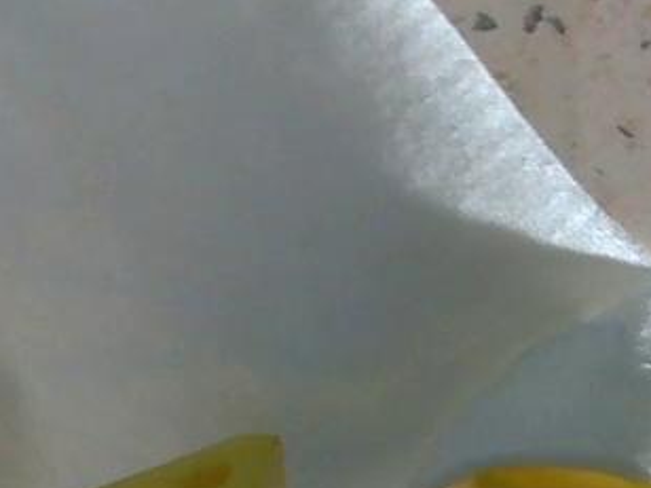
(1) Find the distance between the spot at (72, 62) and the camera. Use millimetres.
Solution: About 102 mm from the camera.
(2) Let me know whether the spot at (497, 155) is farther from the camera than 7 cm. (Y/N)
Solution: Y
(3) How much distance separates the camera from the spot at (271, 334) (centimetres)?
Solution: About 10.5 cm.
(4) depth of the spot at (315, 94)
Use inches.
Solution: Approximately 3.9 in.
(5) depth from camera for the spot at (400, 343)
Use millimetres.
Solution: 102 mm.
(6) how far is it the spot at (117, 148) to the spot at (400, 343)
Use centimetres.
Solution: Close to 4.2 cm.
